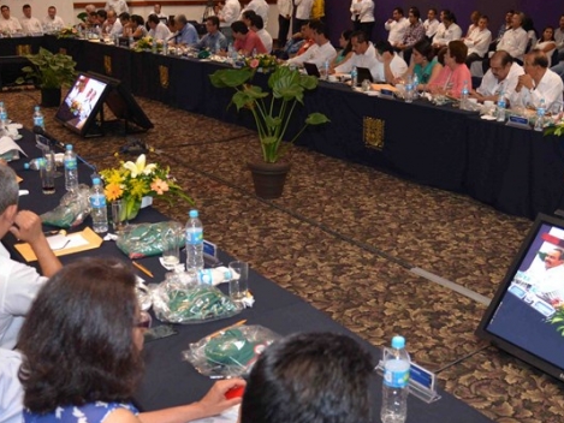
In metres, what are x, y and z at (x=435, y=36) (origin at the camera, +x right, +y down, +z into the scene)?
(2.72, -3.07, 13.00)

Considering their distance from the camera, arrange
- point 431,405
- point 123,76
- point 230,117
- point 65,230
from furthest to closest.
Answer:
point 123,76, point 230,117, point 65,230, point 431,405

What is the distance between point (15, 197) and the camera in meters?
2.59

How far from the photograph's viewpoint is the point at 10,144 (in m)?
4.98

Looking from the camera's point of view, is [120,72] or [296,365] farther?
[120,72]

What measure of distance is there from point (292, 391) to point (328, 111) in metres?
6.35

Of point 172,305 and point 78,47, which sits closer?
point 172,305

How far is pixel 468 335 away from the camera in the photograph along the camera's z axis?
3.71 metres

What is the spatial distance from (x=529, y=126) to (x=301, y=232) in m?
1.91

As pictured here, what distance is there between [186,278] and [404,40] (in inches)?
464

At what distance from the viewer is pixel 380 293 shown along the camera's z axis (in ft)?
13.9

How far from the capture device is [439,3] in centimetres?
1433

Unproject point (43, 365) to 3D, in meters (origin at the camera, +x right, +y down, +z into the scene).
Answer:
(-0.50, 0.32, 1.48)

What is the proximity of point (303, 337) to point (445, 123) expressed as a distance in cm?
505

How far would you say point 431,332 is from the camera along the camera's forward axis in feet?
12.3

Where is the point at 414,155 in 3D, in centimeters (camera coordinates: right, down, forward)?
(118, -49, 648)

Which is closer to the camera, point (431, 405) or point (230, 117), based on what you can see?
point (431, 405)

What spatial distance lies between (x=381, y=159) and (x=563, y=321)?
13.3 feet

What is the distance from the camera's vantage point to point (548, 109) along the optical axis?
596 centimetres

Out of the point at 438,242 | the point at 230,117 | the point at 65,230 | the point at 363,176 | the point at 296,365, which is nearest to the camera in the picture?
the point at 296,365

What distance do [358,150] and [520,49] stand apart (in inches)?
242

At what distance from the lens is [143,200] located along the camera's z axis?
11.7 feet

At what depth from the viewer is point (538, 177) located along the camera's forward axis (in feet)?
17.7
